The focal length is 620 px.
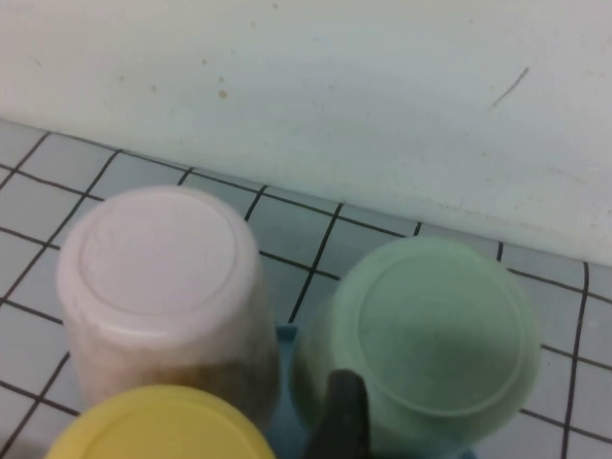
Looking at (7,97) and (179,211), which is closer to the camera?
(179,211)

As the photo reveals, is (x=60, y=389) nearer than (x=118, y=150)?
Yes

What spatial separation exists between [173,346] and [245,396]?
1.60 inches

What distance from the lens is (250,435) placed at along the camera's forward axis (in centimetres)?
15.1

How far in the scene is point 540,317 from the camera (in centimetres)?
31.2

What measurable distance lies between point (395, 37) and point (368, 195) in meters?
0.101

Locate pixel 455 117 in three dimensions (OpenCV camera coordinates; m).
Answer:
(0.068, -0.052, 0.289)

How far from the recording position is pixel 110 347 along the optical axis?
0.536 ft

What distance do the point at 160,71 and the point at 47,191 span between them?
96 mm

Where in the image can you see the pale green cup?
(433, 333)

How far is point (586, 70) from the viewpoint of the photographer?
0.253m

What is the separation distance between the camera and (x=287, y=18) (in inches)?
10.67

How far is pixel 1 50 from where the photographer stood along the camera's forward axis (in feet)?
1.103

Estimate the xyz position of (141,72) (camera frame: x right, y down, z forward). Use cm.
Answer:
(-8.4, -8.1, 32.2)

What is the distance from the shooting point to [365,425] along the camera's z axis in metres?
0.096

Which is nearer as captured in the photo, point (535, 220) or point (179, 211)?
point (179, 211)

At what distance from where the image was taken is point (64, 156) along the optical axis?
36.3 centimetres

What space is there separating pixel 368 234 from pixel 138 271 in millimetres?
187
